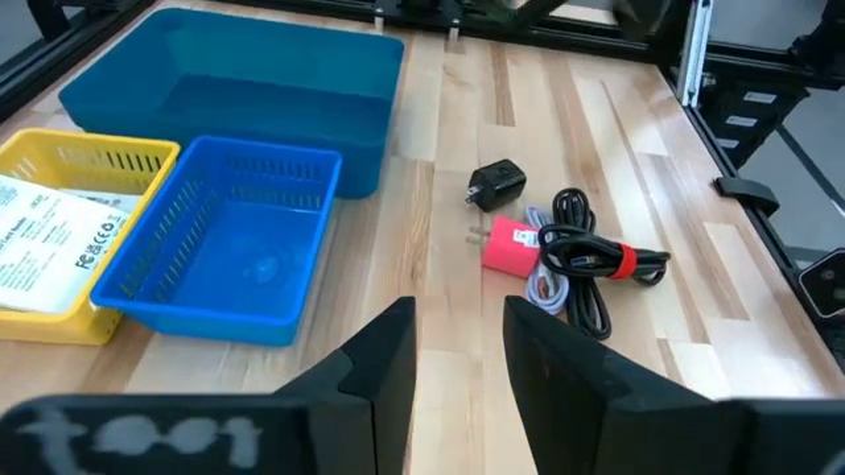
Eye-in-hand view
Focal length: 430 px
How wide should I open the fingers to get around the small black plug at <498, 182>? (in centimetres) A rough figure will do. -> roughly 6cm
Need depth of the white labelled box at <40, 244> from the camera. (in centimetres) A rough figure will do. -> roughly 25cm
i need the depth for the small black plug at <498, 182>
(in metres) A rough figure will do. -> roughly 0.37m
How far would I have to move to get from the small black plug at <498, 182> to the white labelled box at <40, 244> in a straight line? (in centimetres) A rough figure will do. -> roughly 32cm
